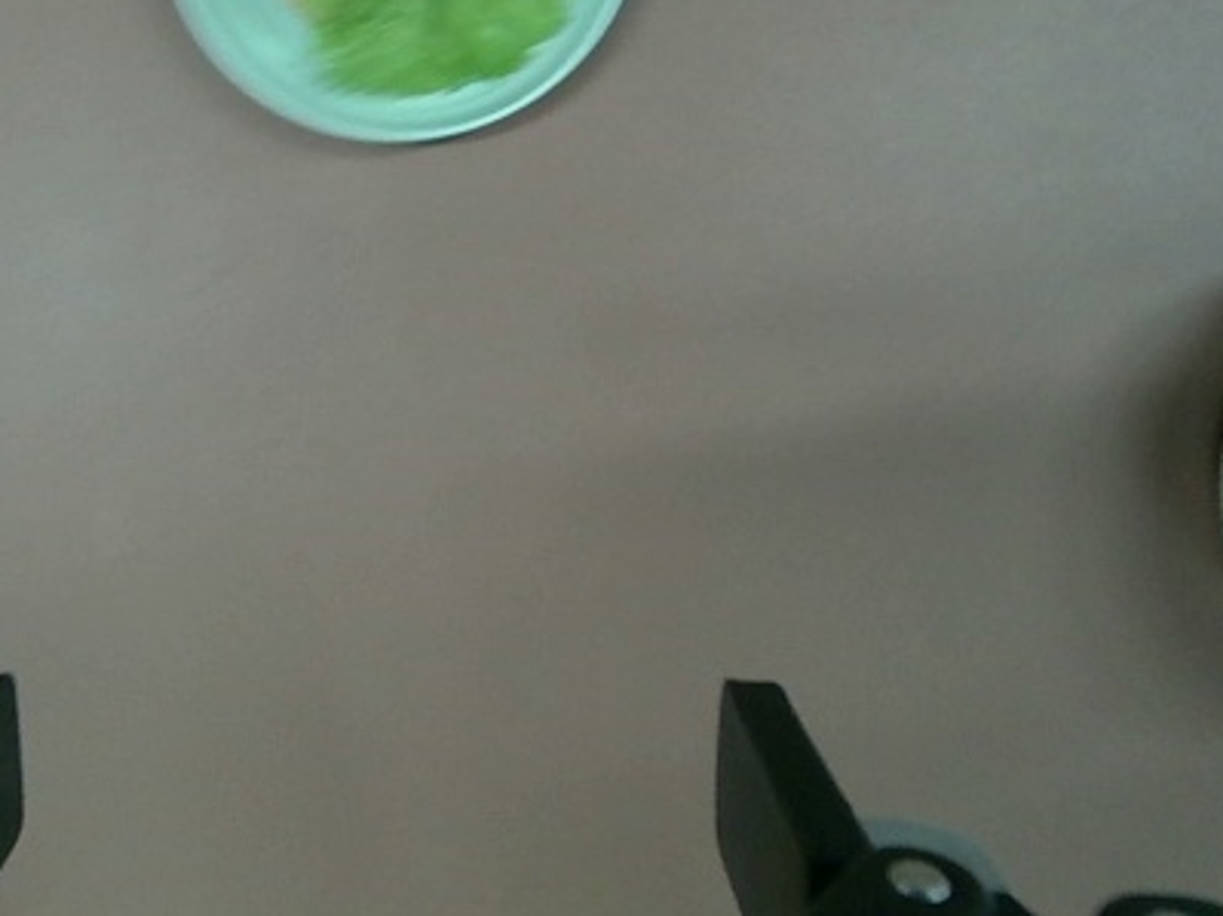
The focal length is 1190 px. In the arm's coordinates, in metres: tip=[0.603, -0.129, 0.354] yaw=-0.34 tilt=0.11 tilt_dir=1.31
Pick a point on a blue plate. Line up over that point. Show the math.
Blue plate: at (237, 16)
Where the gripper would land: (428, 460)
Offset right in the picture ≈ -0.078 m
Offset up in the picture ≈ 0.193 m
Picture right, in the arm's axes = (cos(yaw), sin(yaw)) = (cos(-0.34), sin(-0.34)) = (0.943, -0.333)
Picture up, in the arm's axes = (-sin(yaw), cos(yaw)) = (0.333, 0.943)
Move = offset right × picture right + offset up × picture up = -0.078 × (0.943, -0.333) + 0.193 × (0.333, 0.943) = (-0.009, 0.208) m
Target = tip + move = (0.603, -0.129) + (-0.009, 0.208) = (0.594, 0.079) m
Distance to move = √((-0.009)² + 0.208²) = 0.208 m
Lined up before moving (within 0.02 m)? 0.208 ≥ 0.02, so no
